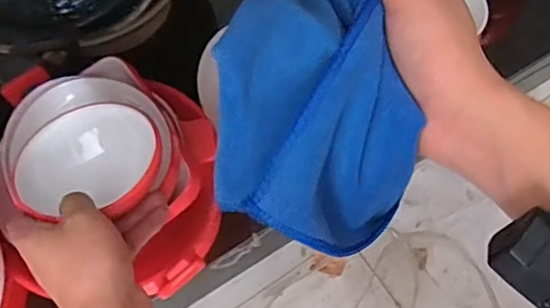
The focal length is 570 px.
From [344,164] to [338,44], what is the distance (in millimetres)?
62

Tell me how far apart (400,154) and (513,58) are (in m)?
0.685

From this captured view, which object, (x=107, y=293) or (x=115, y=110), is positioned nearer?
(x=107, y=293)

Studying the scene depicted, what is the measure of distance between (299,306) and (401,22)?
0.495 meters

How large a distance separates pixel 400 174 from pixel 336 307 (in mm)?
441

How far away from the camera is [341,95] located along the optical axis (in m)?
0.281

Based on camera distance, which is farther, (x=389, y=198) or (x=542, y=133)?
(x=389, y=198)

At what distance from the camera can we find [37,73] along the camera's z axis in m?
0.648

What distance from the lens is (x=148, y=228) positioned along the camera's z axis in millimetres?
468

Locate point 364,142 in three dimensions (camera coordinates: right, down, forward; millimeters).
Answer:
(47, -6, 297)

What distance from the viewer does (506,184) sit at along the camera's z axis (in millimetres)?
286

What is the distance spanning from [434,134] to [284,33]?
9.6cm

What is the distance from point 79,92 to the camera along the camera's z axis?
590 mm

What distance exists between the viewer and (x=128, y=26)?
722 mm

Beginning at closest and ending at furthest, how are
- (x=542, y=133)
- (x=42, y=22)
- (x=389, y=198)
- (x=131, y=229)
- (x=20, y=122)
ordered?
(x=542, y=133) → (x=389, y=198) → (x=131, y=229) → (x=20, y=122) → (x=42, y=22)

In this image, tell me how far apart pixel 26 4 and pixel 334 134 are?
495 millimetres

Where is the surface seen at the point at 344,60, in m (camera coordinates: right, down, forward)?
(0.035, -0.046, 0.281)

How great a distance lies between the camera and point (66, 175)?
48.5cm

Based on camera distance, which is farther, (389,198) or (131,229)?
(131,229)

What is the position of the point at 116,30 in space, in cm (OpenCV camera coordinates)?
(-18.9, -14.9, 71.3)

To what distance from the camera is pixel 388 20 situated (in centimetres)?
30.3

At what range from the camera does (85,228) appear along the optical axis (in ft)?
1.280

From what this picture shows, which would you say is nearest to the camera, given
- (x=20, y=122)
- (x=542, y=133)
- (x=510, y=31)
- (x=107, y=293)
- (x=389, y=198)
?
(x=542, y=133)
